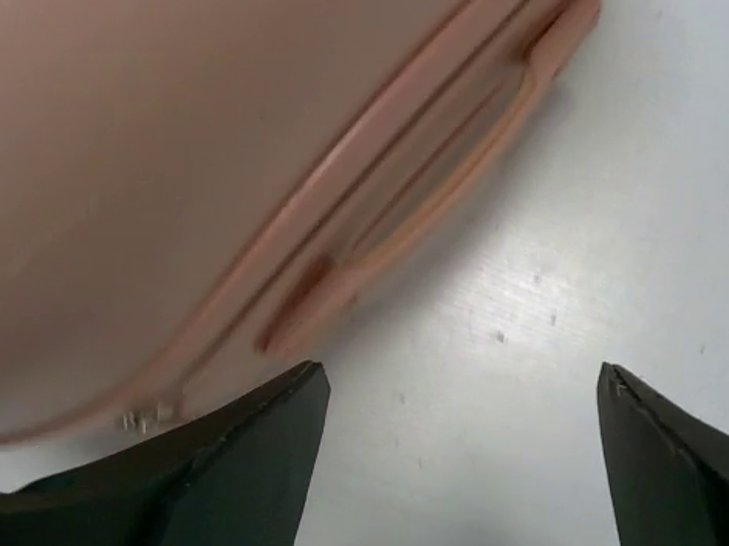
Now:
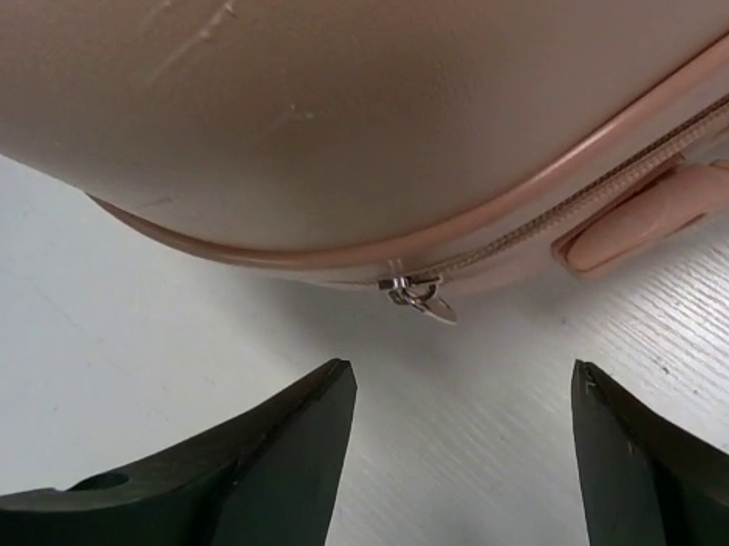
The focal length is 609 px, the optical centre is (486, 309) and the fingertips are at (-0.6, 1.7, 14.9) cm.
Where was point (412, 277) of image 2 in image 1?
[139, 409]
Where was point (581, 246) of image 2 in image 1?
[275, 339]
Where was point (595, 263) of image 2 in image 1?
[286, 352]
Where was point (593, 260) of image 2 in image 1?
[284, 350]
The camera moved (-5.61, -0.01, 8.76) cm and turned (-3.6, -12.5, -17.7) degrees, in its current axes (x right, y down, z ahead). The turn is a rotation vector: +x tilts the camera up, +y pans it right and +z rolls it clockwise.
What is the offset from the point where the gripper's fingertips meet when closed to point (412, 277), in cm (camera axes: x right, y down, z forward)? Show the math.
Same point in image 1: (139, 409)
Lens distortion: small
Without the rotation = (139, 409) rotated by (3.6, 12.5, 17.7) degrees = (290, 283)
Shift in x = 290 - 412 = -122 px
Pixels from centre = 290 - 486 = -196 px
Depth = (focal length * move right - pixels from centre * move ahead) / shift = (609 * (-5.61) - (-196) * 8.76) / (-122) = (-3416.49 - (-1716.96)) / (-122) = -1699.53 / (-122) = 13.9 cm
Right of the camera = (x - centre x) * depth / focal length = (412 - 486) * 13.9 / 609 = -1.7 cm
Down from the camera = (y - centre y) * depth / focal length = (277 - 309) * 13.9 / 609 = -0.7 cm
From the fingertips = (right, down, depth) - fingertips = (-1.7, -0.7, 13.9) - (-0.6, 1.7, 14.9) = (-1.1, -2.4, -1.0) cm
Would closing now pinch that exact spot? no
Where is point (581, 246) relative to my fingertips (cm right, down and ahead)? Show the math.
Same point in image 1: (275, 339)
Lens distortion: small
Without the rotation = (275, 339) rotated by (3.6, 12.5, 17.7) degrees = (420, 258)
Shift in x = 420 - 581 = -161 px
Pixels from centre = 420 - 486 = -66 px
Depth = (focal length * move right - pixels from centre * move ahead) / shift = (609 * (-5.61) - (-66) * 8.76) / (-161) = (-3416.49 - (-578.16)) / (-161) = -2838.33 / (-161) = 17.6 cm
Right of the camera = (x - centre x) * depth / focal length = (581 - 486) * 17.6 / 609 = 2.7 cm
Down from the camera = (y - centre y) * depth / focal length = (246 - 309) * 17.6 / 609 = -1.8 cm
From the fingertips = (right, down, depth) - fingertips = (2.7, -1.8, 17.6) - (-0.6, 1.7, 14.9) = (3.3, -3.5, 2.7) cm
Would closing now pinch that exact spot? no
